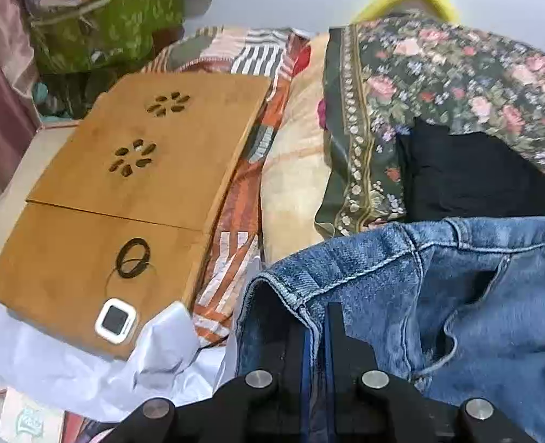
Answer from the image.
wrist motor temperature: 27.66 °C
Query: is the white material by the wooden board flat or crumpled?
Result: crumpled
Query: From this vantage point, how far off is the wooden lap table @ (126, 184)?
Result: 0.437 meters, roughly.
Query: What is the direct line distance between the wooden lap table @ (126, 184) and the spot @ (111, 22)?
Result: Around 0.918 meters, point to point.
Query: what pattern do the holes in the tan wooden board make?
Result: The holes are grouped into paw or flower-like shapes.
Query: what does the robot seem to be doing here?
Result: handling denim clothing
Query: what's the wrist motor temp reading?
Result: The wrist motor temperature reads 27.66 °C.
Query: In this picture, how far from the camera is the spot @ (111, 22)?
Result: It's about 0.943 meters away.
